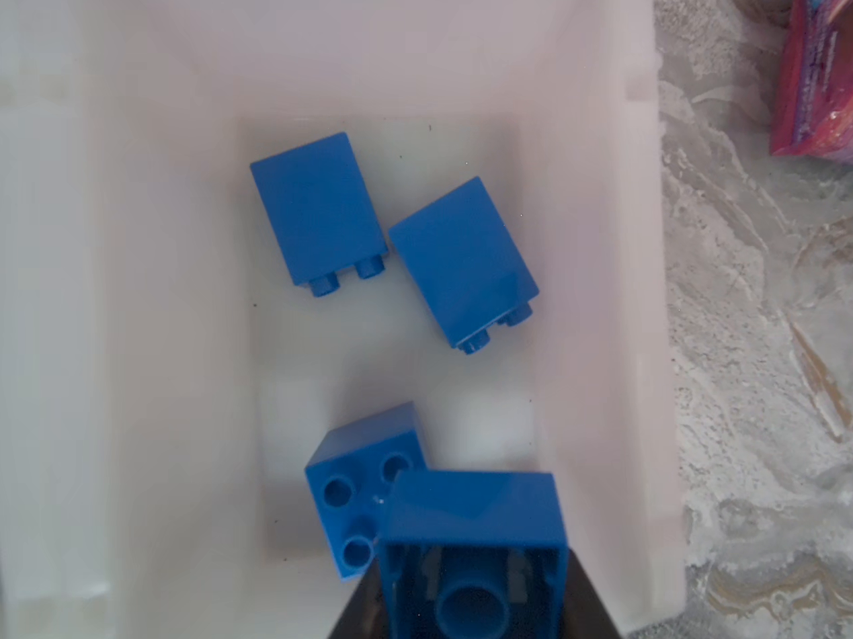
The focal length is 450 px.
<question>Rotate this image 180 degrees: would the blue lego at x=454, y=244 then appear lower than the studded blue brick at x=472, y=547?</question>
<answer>yes</answer>
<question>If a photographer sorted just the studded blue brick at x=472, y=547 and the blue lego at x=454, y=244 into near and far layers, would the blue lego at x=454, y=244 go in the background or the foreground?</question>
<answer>the background</answer>
